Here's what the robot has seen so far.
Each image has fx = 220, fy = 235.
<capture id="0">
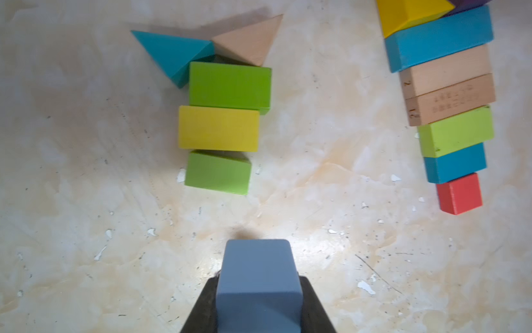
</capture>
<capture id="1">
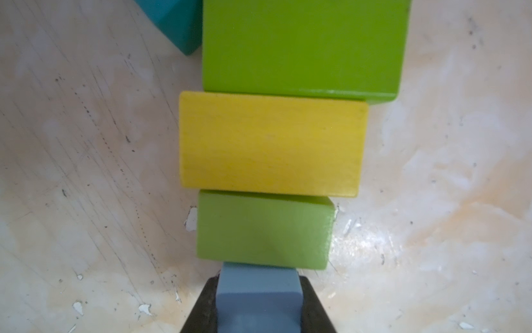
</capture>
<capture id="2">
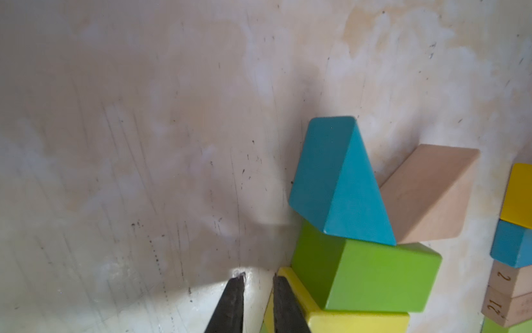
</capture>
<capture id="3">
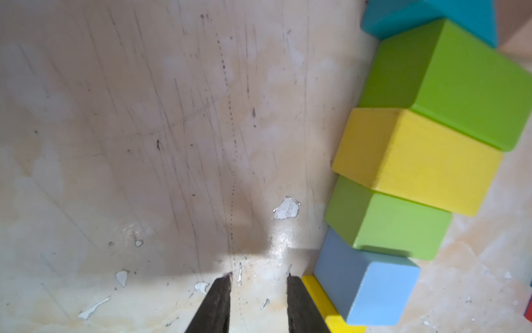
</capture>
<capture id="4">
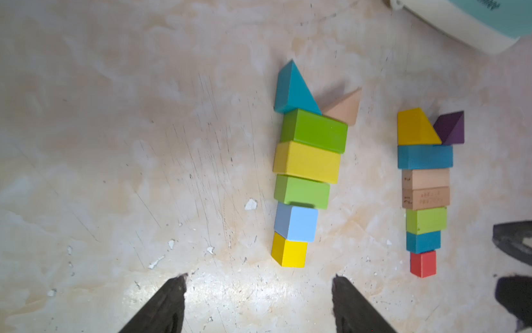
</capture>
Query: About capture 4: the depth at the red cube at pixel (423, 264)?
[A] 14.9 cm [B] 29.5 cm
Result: B
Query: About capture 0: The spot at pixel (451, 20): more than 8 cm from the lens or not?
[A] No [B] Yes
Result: B
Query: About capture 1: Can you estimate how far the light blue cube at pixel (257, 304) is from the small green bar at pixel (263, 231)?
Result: 2.2 cm
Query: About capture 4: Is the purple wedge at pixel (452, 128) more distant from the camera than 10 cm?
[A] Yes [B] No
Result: A
